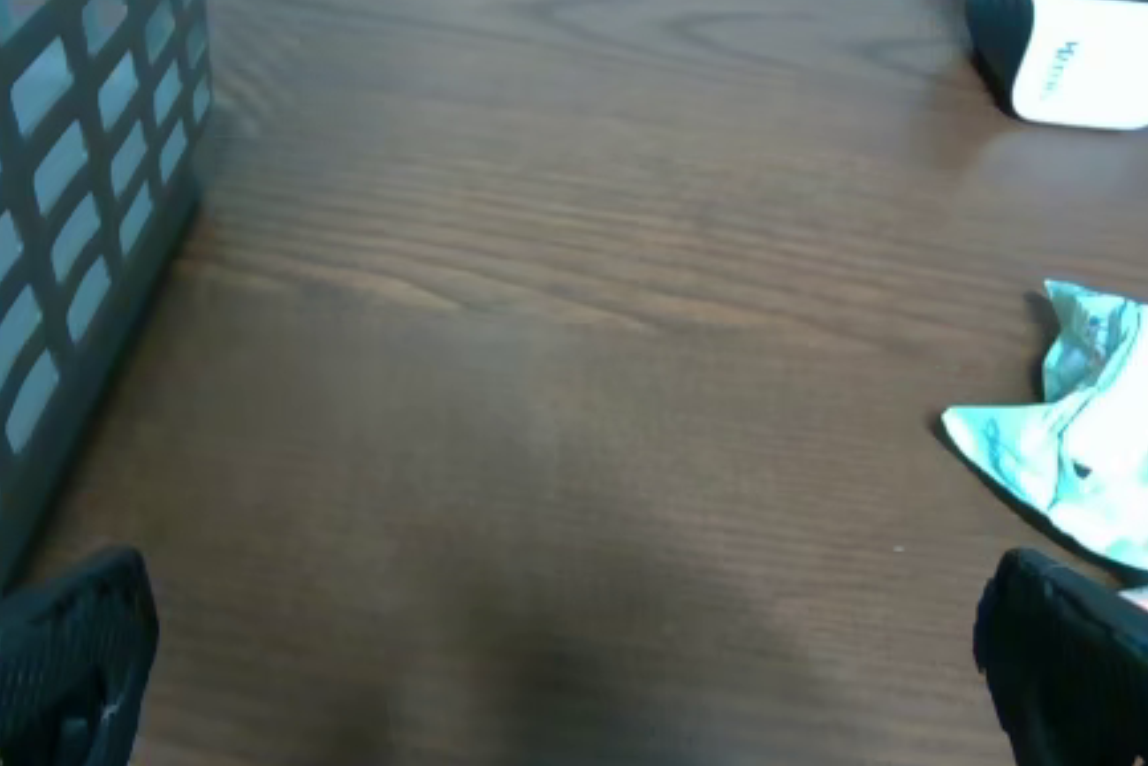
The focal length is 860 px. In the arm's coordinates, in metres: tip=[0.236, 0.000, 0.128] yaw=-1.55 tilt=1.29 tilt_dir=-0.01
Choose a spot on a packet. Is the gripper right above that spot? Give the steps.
Packet: at (1112, 438)
Where the gripper would land: below the image
Error right in the image ≈ 0.185 m
Error up in the image ≈ 0.120 m
Image right, in the arm's axes = (cos(yaw), sin(yaw)) = (cos(-1.55), sin(-1.55)) = (0.021, -1.000)
Image up, in the arm's axes = (-sin(yaw), cos(yaw)) = (1.000, 0.021)
Move = error right × image right + error up × image up = 0.185 × (0.021, -1.000) + 0.120 × (1.000, 0.021) = (0.124, -0.182) m
Goal = tip + move = (0.236, 0.000) + (0.124, -0.182) = (0.360, -0.182) m
Length of the move = √(0.124² + (-0.182)²) = 0.220 m
Lined up (within 0.02 m)? 0.220 ≥ 0.02, so no
